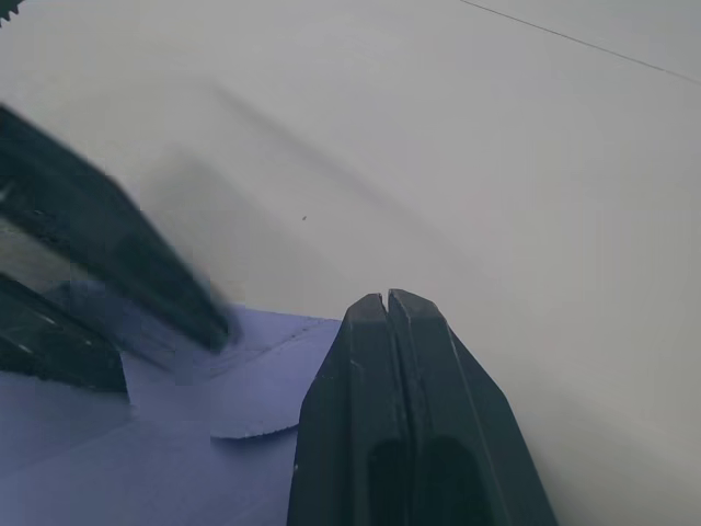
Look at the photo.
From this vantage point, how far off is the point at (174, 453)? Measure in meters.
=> roughly 0.091 m
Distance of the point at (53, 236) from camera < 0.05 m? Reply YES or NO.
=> NO
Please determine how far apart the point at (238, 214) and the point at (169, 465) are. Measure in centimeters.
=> roughly 7.8 cm
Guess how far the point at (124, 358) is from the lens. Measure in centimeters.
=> roughly 9.9 cm
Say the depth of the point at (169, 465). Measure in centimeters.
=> roughly 9.0 cm
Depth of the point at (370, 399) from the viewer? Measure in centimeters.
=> roughly 6.1 cm
